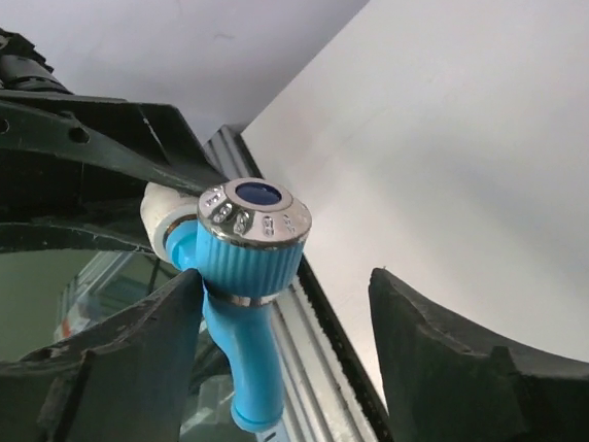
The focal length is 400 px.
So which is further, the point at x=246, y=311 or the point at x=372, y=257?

the point at x=372, y=257

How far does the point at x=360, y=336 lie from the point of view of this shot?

0.421 metres

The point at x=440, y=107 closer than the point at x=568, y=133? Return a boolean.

false

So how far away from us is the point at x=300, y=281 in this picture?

0.505 metres

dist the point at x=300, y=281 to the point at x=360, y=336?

0.115 metres

